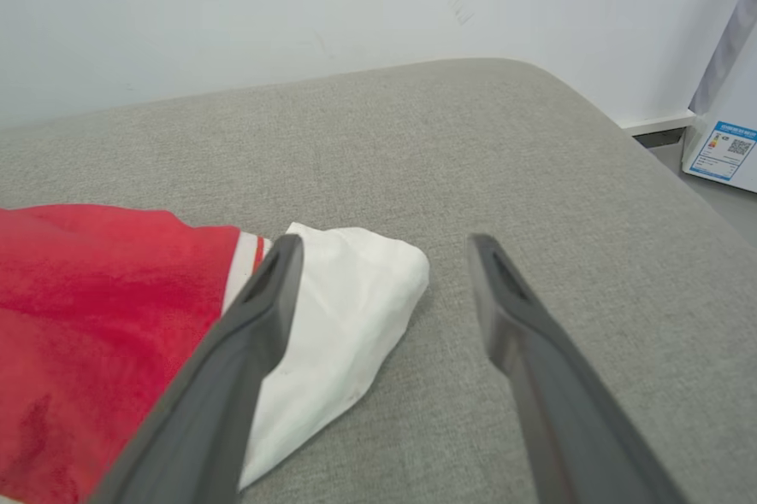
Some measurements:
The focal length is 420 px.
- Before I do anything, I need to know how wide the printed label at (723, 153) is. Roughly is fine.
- roughly 7 centimeters
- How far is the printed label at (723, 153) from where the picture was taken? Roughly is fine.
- roughly 70 centimeters
